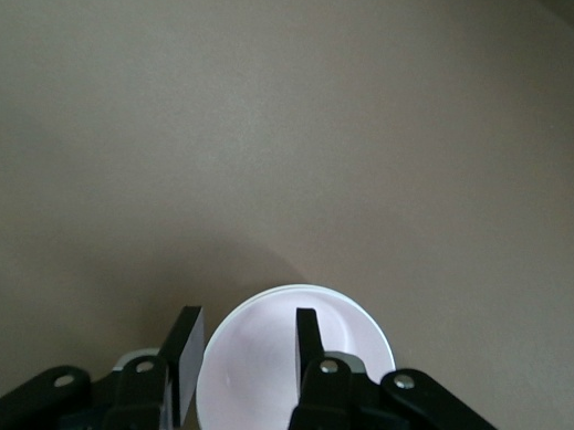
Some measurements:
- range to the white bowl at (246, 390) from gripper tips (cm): 13
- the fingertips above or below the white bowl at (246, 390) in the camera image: above
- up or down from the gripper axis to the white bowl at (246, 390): down
